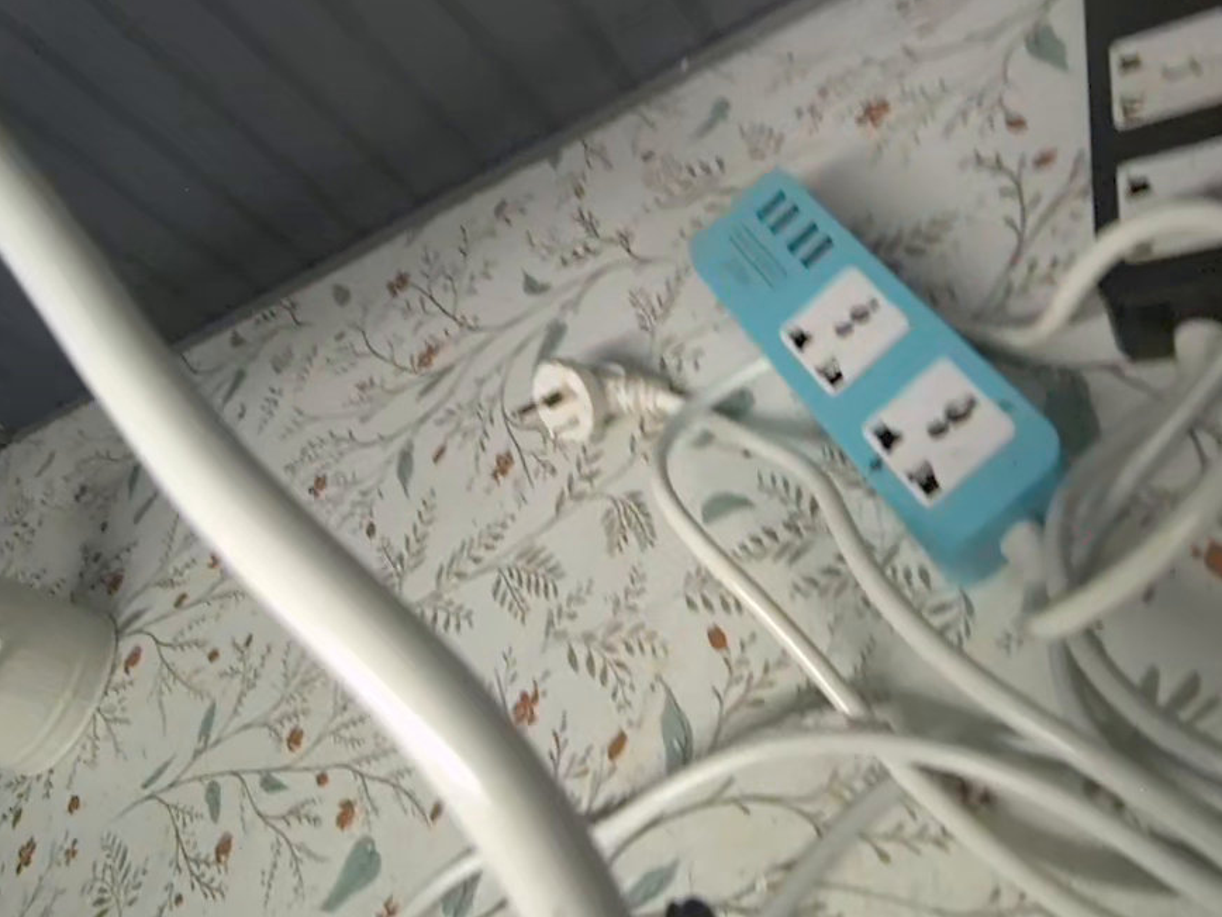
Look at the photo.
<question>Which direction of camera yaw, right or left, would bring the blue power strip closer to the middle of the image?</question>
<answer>right</answer>
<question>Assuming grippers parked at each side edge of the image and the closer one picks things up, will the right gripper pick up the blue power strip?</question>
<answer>yes</answer>
